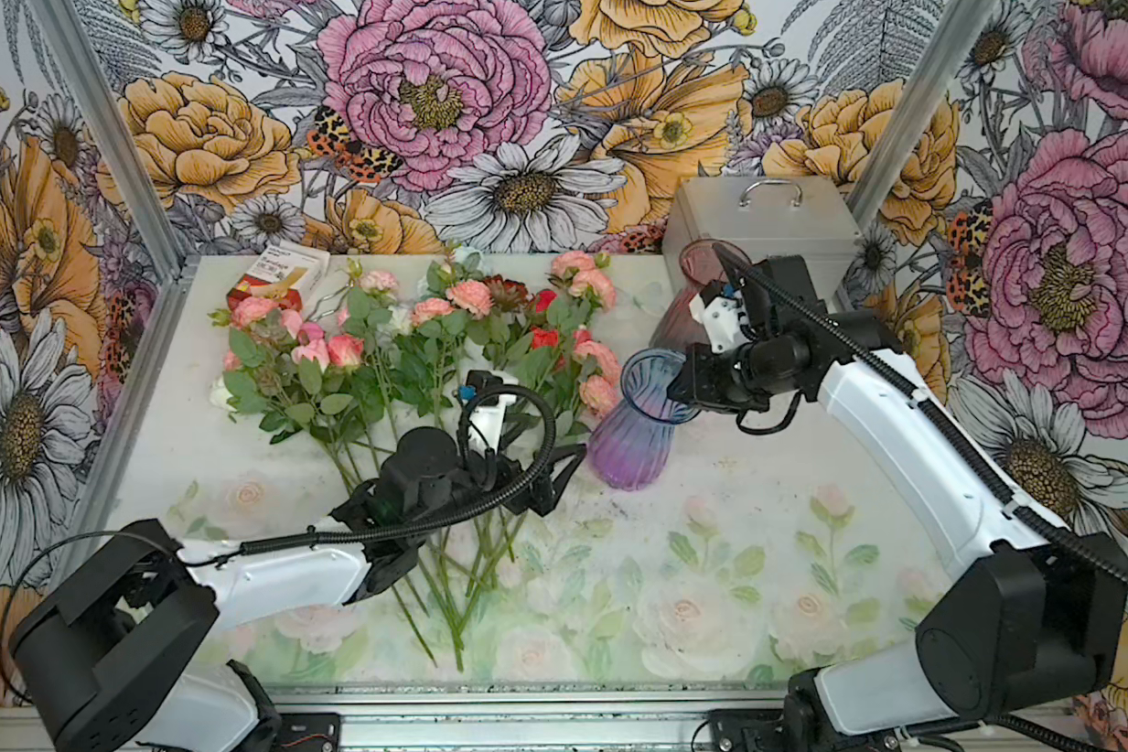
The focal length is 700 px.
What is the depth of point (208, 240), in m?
1.25
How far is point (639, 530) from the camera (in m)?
0.92
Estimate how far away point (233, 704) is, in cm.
61.0
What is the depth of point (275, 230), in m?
1.23
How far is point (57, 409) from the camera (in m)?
0.94
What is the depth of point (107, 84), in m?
1.01
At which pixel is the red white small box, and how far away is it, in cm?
(286, 272), 116.7 cm
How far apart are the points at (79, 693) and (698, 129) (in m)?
1.02
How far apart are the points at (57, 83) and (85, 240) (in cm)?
21.5
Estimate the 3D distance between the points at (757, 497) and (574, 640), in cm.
32.6
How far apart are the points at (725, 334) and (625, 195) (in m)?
0.47
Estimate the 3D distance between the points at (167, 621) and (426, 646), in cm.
45.6
